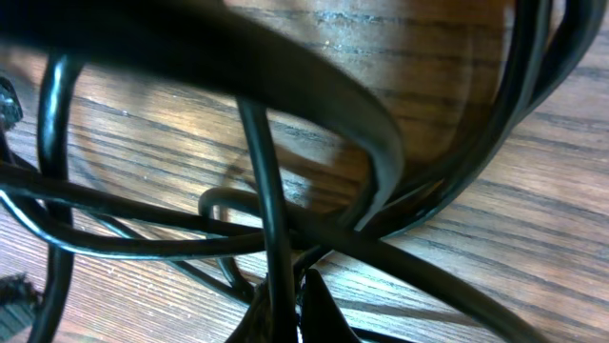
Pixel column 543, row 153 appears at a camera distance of 0.064 m.
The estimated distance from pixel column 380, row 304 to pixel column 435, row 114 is 0.066 m.
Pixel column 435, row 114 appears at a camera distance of 0.066 m.
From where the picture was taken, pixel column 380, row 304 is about 0.101 m away.
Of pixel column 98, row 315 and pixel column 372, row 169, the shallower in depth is pixel column 372, row 169.
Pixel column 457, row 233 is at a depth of 0.079 m.
